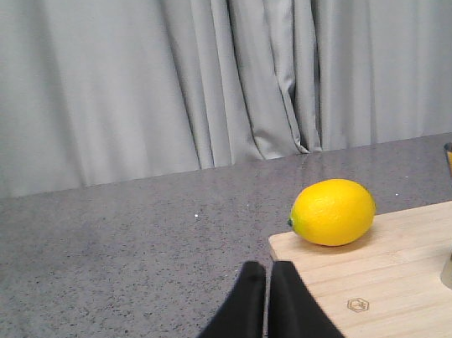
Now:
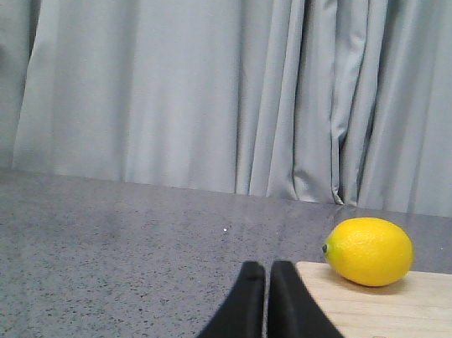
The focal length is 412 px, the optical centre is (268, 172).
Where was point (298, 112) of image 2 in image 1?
[242, 72]
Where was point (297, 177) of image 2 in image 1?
[257, 137]
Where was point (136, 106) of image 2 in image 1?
[73, 107]
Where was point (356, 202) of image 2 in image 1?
[321, 147]
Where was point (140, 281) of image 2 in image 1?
[121, 299]
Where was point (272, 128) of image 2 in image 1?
[219, 96]
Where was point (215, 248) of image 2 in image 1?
[190, 239]
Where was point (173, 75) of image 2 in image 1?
[101, 66]
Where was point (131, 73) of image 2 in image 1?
[57, 74]
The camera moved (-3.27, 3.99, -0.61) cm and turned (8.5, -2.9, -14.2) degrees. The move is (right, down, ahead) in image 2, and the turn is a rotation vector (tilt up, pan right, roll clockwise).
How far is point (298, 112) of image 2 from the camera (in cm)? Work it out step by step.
Same point in image 1: (242, 72)
Lens distortion: small
With the camera's turn undone = (242, 72) rotated by (-8.5, 2.9, 14.2) degrees = (280, 134)
Disparity in y = 134 - 112 = 22 px
Pixels from centre = 134 - 172 = -38 px
Depth = (focal length · move down - pixels from centre · move ahead) / disparity = (412 · 3.99 - (-38) · (-0.61)) / 22 = (1643.88 - 23.18) / 22 = 1620.7 / 22 = 73.7 cm
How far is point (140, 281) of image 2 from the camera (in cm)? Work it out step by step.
Same point in image 1: (121, 299)
Lens distortion: small
With the camera's turn undone = (121, 299) rotated by (-8.5, 2.9, 14.2) degrees = (102, 326)
Disparity in y = 326 - 281 = 45 px
Pixels from centre = 326 - 172 = 154 px
Depth = (focal length · move down - pixels from centre · move ahead) / disparity = (412 · 3.99 - 154 · (-0.61)) / 45 = (1643.88 - (-93.94)) / 45 = 1737.82 / 45 = 38.6 cm
